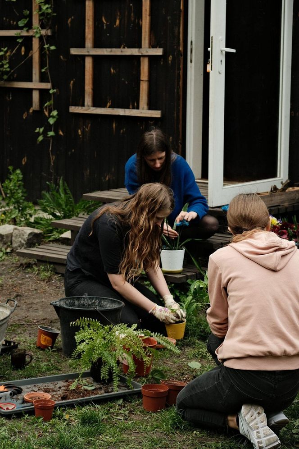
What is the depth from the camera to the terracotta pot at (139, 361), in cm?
580.9
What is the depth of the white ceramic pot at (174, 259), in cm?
789.8
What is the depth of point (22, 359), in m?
5.999
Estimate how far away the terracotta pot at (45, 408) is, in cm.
487.9
